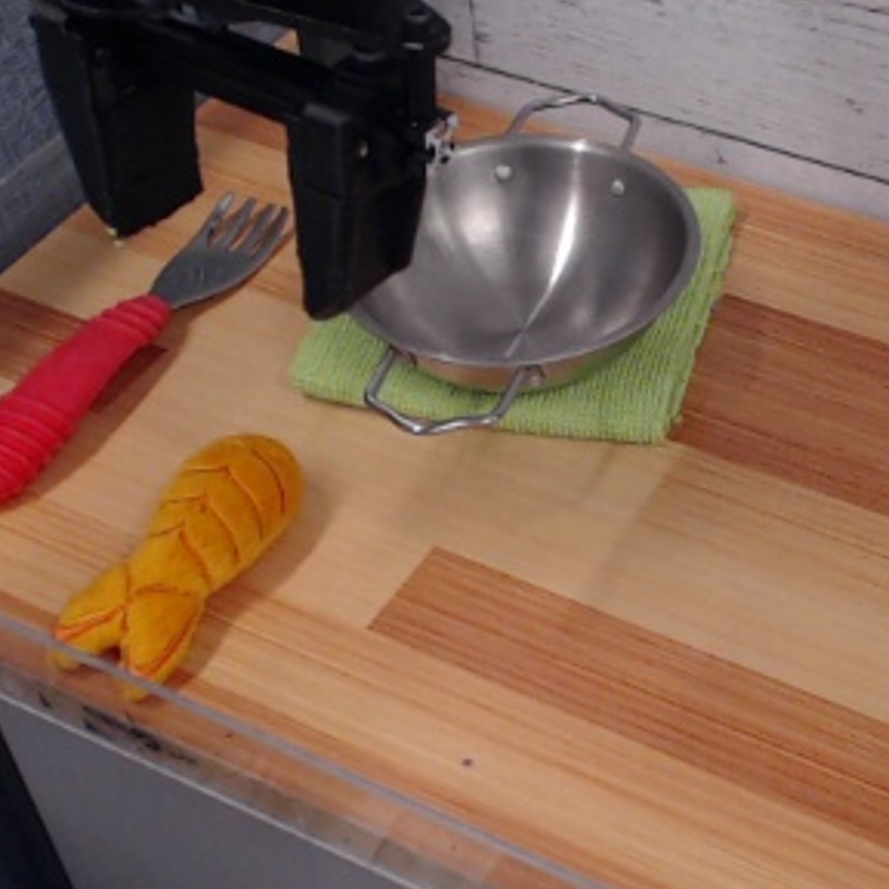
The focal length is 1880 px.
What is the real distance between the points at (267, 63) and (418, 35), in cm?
4.1
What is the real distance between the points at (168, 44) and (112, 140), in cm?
2.8
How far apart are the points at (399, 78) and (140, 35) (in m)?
0.060
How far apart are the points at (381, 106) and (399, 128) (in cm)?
0.5
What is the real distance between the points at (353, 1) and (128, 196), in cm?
8.1
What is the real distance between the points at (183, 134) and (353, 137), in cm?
7.7
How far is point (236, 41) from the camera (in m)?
0.367
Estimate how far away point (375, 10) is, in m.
0.342
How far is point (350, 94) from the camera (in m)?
0.347
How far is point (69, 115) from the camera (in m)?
0.381
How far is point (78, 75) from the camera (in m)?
0.372
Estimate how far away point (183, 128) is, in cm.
40.3
